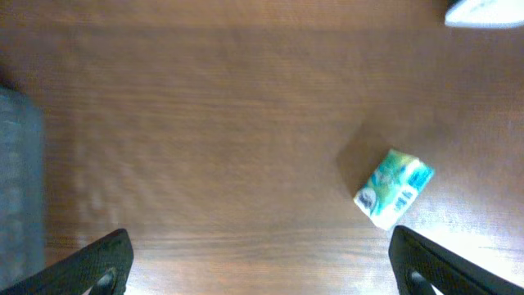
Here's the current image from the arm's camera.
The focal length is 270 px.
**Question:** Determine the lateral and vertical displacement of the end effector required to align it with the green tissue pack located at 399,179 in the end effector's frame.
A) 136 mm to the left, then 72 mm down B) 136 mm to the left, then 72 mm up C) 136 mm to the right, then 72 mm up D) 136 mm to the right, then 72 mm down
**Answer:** D) 136 mm to the right, then 72 mm down

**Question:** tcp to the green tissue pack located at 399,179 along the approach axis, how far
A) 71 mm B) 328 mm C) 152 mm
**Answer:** C) 152 mm

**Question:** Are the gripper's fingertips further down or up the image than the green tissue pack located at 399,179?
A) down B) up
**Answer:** A) down

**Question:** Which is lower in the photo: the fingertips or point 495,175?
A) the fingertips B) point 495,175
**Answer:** A) the fingertips

